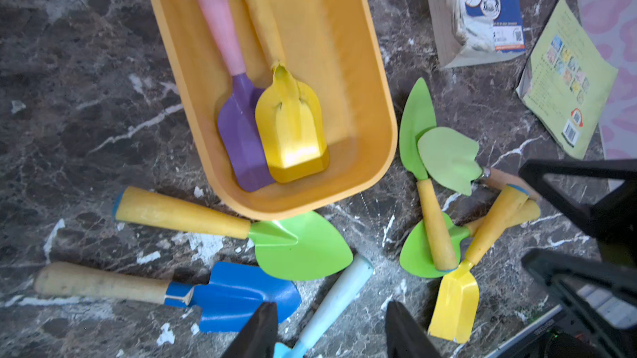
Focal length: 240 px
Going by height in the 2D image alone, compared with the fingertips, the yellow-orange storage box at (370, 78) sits higher.
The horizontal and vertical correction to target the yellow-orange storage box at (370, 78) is 3.6 cm right and 6.6 cm up.
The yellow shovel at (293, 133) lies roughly 16.4 cm from the fingertips.
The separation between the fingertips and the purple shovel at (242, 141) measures 18.0 cm.
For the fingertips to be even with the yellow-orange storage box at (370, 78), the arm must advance 17.9 cm.
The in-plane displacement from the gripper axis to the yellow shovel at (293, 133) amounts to 3.7 cm left and 2.2 cm up.
